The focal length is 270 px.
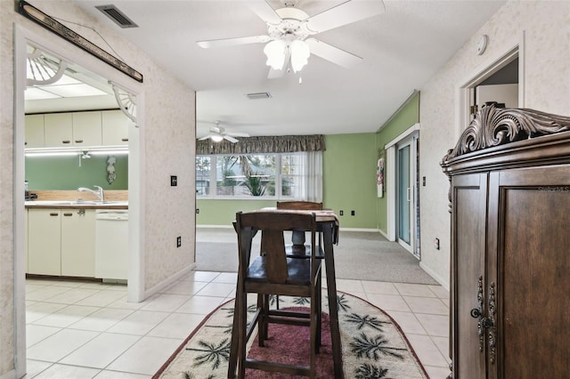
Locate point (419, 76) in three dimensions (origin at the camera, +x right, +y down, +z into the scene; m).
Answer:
(1.57, -1.32, 3.17)

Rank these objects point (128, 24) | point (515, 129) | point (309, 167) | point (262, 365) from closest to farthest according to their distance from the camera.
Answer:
point (515, 129) < point (262, 365) < point (128, 24) < point (309, 167)

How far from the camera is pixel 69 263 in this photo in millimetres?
2992

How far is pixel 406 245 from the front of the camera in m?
4.66

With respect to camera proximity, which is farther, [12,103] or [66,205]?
[66,205]

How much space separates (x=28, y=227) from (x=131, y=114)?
1913 millimetres

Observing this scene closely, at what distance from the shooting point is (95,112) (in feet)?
11.2

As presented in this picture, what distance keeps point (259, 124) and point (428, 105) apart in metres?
3.26

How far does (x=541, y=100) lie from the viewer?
1634 mm

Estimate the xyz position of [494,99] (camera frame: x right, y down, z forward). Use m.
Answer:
(1.89, -0.82, 2.44)

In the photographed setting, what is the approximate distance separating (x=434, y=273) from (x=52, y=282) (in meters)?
4.30

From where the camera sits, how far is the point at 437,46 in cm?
250

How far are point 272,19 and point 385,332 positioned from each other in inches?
88.5

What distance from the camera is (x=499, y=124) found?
2.20 ft

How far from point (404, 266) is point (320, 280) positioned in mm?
2345

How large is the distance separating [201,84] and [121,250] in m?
2.15

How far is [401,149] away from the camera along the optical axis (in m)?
5.07

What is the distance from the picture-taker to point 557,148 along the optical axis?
0.49 metres

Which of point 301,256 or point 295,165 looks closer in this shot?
point 301,256

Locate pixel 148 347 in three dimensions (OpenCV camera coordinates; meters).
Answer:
(-0.90, 1.04, 1.78)

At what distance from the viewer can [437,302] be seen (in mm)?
2453

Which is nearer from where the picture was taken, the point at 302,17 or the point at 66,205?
the point at 302,17

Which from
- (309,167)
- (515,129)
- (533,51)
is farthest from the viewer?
(309,167)
